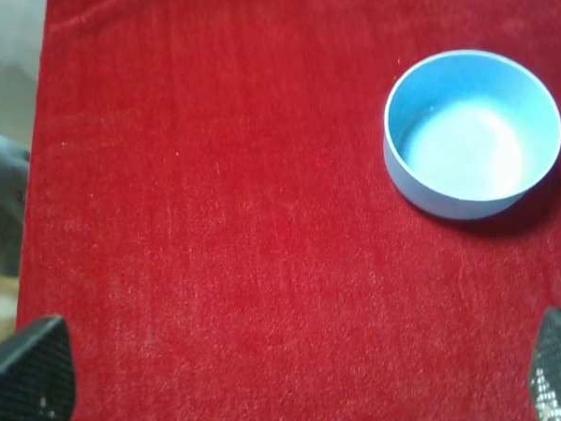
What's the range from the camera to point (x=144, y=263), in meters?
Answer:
I'd estimate 0.412 meters.
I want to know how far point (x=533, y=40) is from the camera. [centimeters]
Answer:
The depth is 46.2 centimeters.
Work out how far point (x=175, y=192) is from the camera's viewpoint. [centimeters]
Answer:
Roughly 43.2 centimeters.
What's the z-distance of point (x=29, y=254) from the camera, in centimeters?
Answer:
Its depth is about 42.0 centimeters.
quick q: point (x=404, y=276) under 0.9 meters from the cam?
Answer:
Yes
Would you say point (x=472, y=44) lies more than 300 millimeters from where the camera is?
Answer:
Yes
